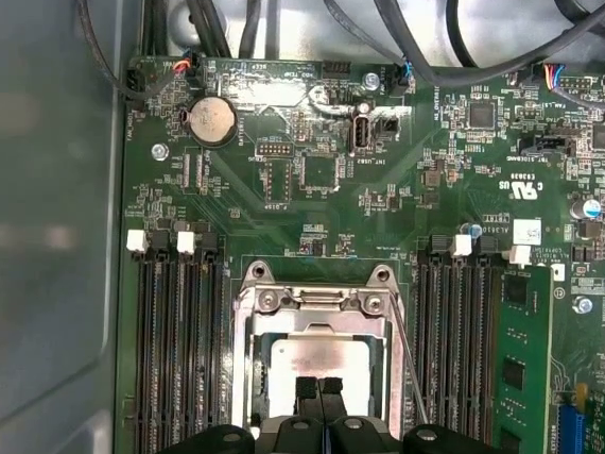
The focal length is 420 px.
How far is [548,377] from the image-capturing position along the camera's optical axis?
158 millimetres

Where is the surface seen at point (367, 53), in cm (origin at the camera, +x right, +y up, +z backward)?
(3.2, 8.4, -20.7)

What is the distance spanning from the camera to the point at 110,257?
0.592 feet

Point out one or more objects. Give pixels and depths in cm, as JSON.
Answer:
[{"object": "silvery cpu cover", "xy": [320, 302], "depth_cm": 18.4}, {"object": "green motherboard", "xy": [308, 175], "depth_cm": 19.1}]

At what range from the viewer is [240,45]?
8.07 inches

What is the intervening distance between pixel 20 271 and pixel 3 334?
0.018 metres

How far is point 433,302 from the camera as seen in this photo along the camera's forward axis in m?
0.189

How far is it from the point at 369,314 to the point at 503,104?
114 millimetres

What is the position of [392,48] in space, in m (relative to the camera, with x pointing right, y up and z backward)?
(0.044, 0.087, -0.207)

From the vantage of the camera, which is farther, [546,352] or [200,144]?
[200,144]

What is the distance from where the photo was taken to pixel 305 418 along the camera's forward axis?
11.8 centimetres

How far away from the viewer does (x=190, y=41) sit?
0.206 meters

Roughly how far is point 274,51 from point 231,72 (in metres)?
0.029

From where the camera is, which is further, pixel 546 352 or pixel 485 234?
pixel 485 234

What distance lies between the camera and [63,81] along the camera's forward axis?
14.0 centimetres

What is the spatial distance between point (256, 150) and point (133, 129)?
0.056 m

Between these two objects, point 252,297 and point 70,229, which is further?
point 252,297

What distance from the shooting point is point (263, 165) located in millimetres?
190
